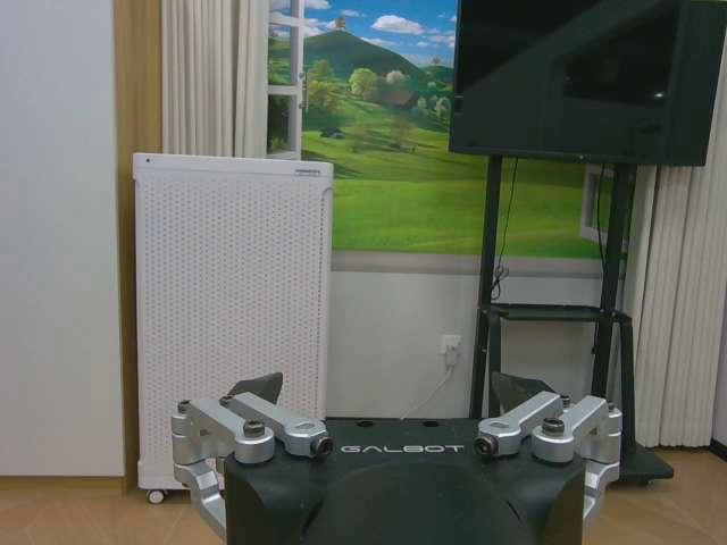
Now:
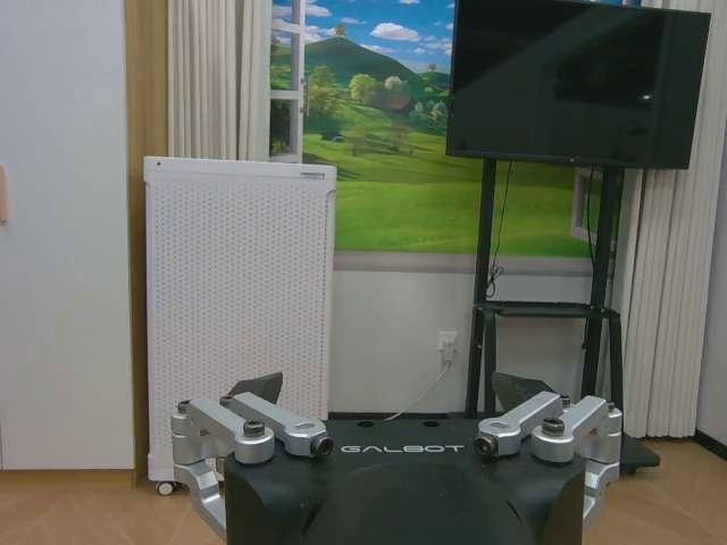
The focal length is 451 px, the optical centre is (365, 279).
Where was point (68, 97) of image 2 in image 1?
[55, 91]
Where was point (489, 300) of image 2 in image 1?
[493, 302]
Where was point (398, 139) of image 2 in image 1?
[400, 135]
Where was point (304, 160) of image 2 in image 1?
[303, 157]
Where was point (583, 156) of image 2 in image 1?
[593, 152]
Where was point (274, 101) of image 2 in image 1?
[272, 97]
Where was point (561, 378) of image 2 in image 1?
[570, 385]
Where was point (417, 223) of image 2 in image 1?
[420, 222]
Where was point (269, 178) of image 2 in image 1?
[263, 175]
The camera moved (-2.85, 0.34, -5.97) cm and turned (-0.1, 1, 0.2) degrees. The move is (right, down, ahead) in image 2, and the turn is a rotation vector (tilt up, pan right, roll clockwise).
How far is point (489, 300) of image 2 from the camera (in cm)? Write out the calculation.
Match in image 1: (493, 302)
Lens distortion: small
Corrected for the turn = (493, 302) rotated by (0.1, -1, -0.2) degrees = (485, 301)
Disparity in x = 485 − 489 = -4 px, too small to triangulate
Depth ≈ 193.2 cm
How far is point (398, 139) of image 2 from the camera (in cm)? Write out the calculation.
Match in image 1: (400, 135)
Lens distortion: small
Corrected for the turn = (400, 135) rotated by (0.1, -1, -0.2) degrees = (392, 134)
Disparity in x = 392 − 398 = -6 px, too small to triangulate
Depth ≈ 184.5 cm
